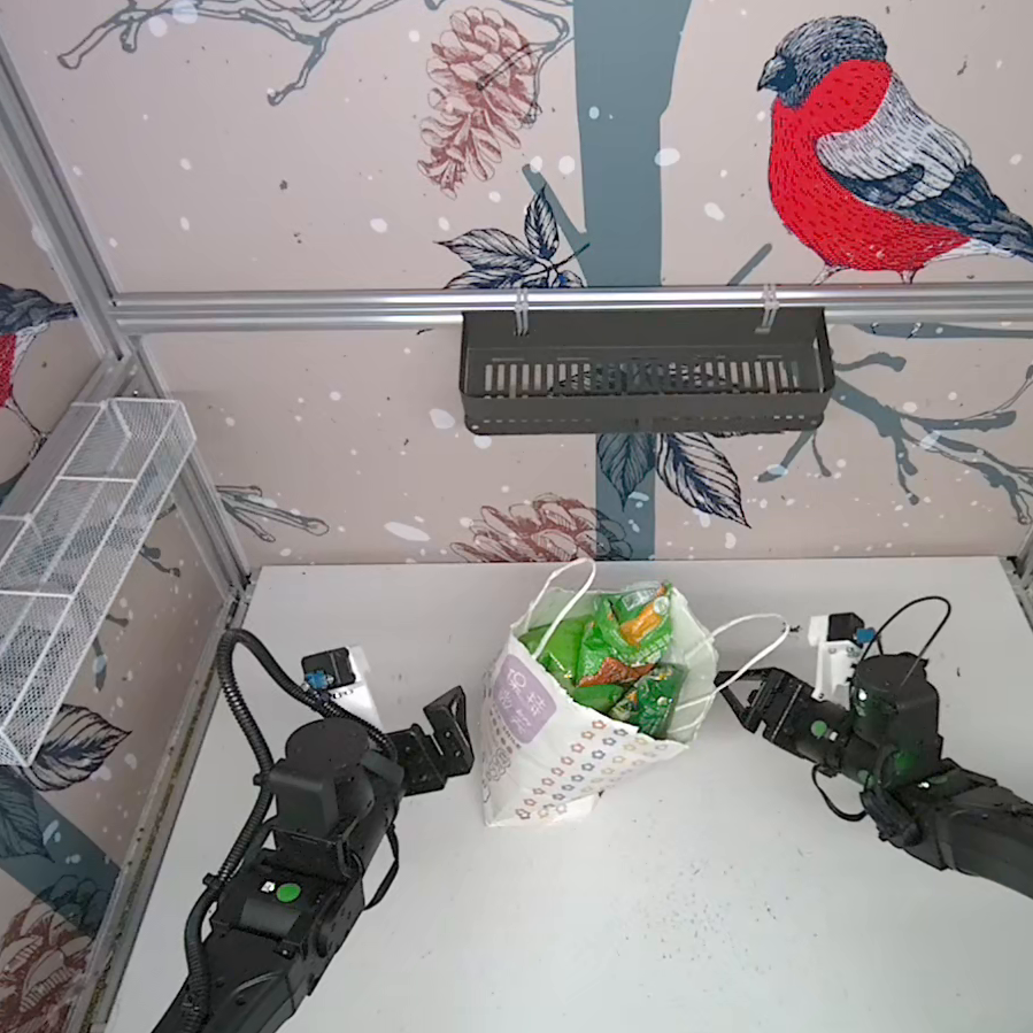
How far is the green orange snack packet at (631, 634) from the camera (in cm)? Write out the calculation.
Edge pixels: (631, 586), (631, 683)
True size ≈ 10.3 cm
Size in the image = 683 - 586 = 97 px
Focal length ≈ 840 px
Depth = focal length × true size / size in the image = 840 × 10.3 / 97 = 89.2 cm
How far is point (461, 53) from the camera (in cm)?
79.1
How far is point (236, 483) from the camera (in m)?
1.15
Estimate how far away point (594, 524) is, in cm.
122.0
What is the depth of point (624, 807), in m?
0.99
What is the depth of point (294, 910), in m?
0.56
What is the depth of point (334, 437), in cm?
109.1
